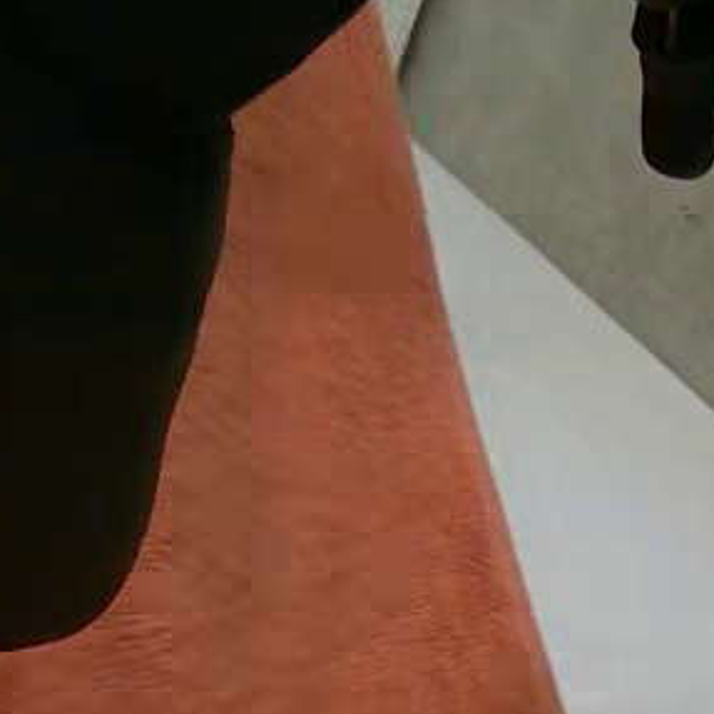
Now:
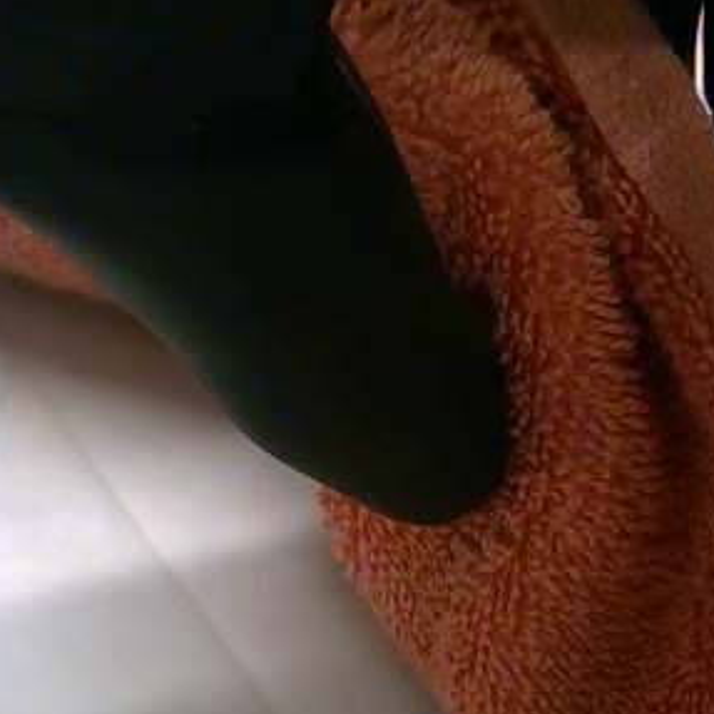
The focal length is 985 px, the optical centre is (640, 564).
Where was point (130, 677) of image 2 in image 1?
out of view
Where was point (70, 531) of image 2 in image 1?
out of view
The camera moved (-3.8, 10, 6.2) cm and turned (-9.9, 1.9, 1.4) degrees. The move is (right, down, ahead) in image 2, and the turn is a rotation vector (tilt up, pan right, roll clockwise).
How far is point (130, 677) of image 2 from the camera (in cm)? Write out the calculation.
Same point in image 1: out of view, so can't triangulate
Estimated depth ≈ 11.8 cm
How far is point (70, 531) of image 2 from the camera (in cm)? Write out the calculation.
Same point in image 1: out of view, so can't triangulate
Estimated depth ≈ 12.7 cm
